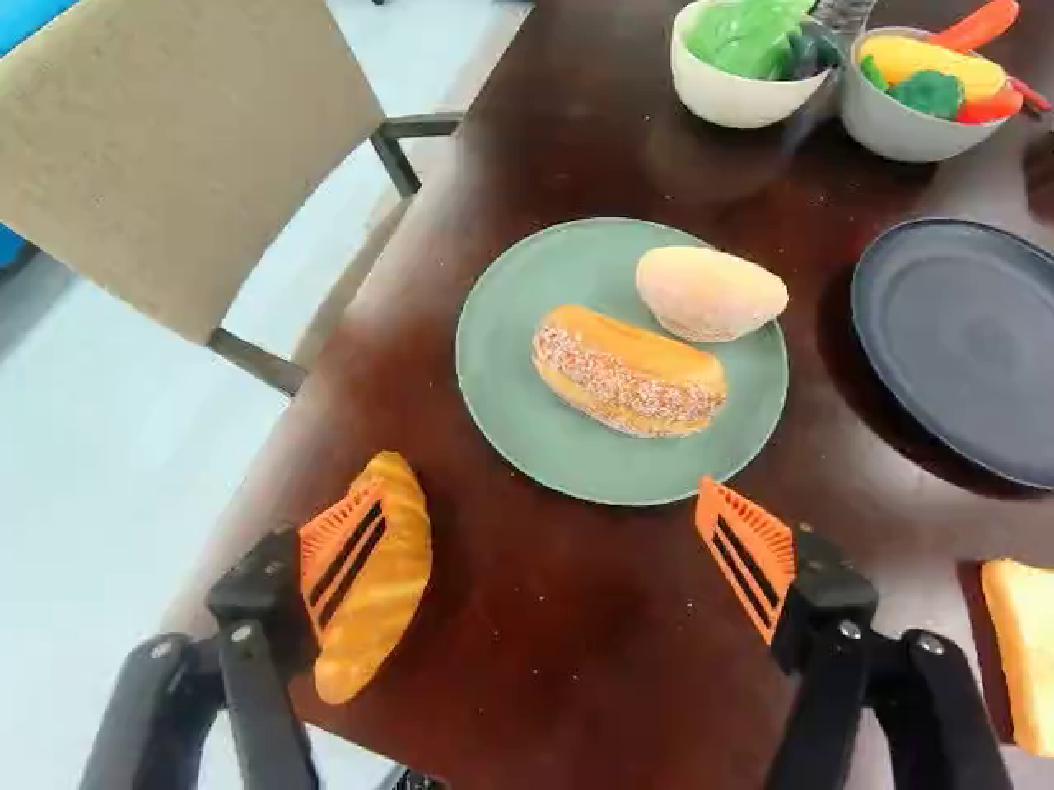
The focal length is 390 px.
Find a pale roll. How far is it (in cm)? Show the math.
Pixel: (707, 293)
Endpoints: (711, 249), (711, 341)
Size in pixels = 341 − 249 = 92 px
Physical size ≈ 6.8 cm
Depth = focal length × physical size / size in pixels = 390 × 6.8 / 92 = 28.8 cm
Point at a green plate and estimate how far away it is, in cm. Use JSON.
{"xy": [496, 430], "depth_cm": 28.7}
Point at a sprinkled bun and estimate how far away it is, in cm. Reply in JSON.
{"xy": [626, 376], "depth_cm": 25.0}
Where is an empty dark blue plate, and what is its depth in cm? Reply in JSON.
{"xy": [964, 346], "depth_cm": 31.9}
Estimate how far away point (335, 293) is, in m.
0.722
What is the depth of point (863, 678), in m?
0.092
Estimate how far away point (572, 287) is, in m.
0.346
